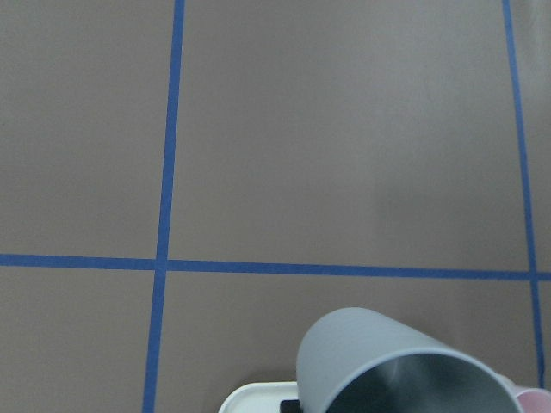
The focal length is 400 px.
Say the depth of the point at (449, 151). Approximately 45.0 cm.
Give me the depth of the point at (383, 101). Approximately 44.3 cm.
More than 90 cm between the camera and the point at (318, 19)? Reply YES or NO. NO.
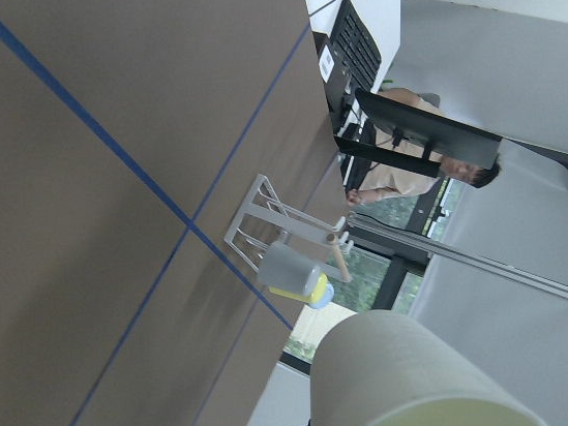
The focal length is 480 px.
Say the depth of the point at (281, 14). Approximately 71.7 cm.
Give me the depth of the point at (251, 72). Approximately 69.3 cm.
More than 60 cm between the camera and the point at (37, 104)? Reply YES or NO. NO.
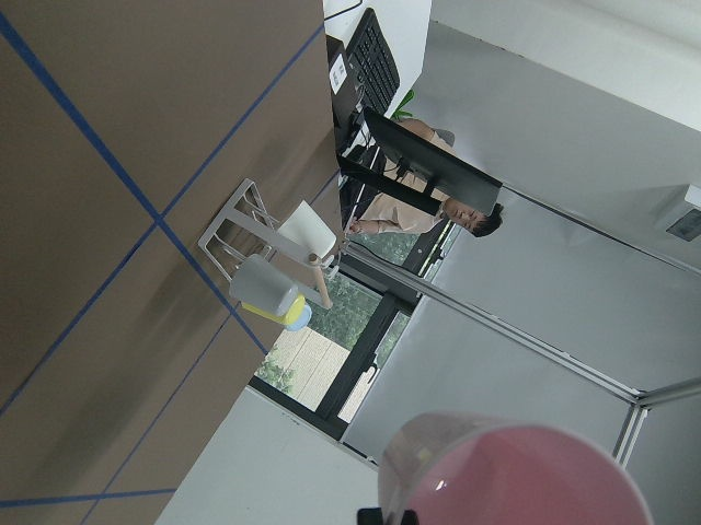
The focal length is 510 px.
Say the depth of the point at (502, 111). Approximately 251.8 cm.
Give me the depth of the point at (594, 162). Approximately 248.7 cm.
More than 500 cm between the camera and the point at (598, 152)? Reply YES or NO. NO.
